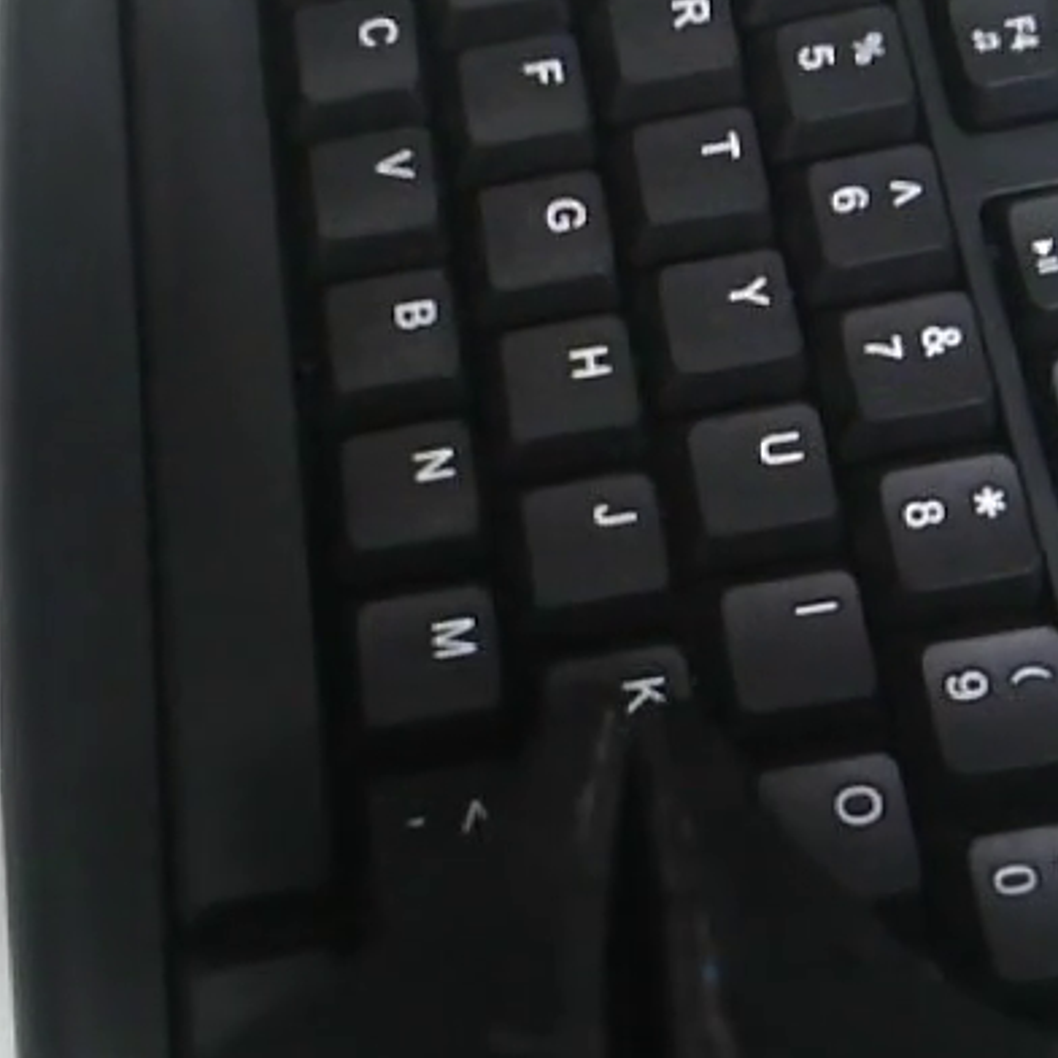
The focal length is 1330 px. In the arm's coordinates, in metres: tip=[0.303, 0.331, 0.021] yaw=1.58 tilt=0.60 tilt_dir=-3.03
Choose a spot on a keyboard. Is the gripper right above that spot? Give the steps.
Keyboard: pixel (713, 306)
Going straight down, the gripper lands at: (634, 867)
Error right in the picture ≈ 0.008 m
Error up in the picture ≈ 0.060 m
Picture right, in the arm's axes = (cos(yaw), sin(yaw)) = (cos(1.58), sin(1.58)) = (-0.009, 1.000)
Picture up, in the arm's axes = (-sin(yaw), cos(yaw)) = (-1.000, -0.009)
Move = error right × picture right + error up × picture up = 0.008 × (-0.009, 1.000) + 0.060 × (-1.000, -0.009) = (-0.060, 0.007) m
Target = tip + move = (0.303, 0.331) + (-0.060, 0.007) = (0.243, 0.338) m
Distance to move = √((-0.060)² + 0.007²) = 0.060 m
Lined up (within 0.02 m)? 0.060 ≥ 0.02, so no
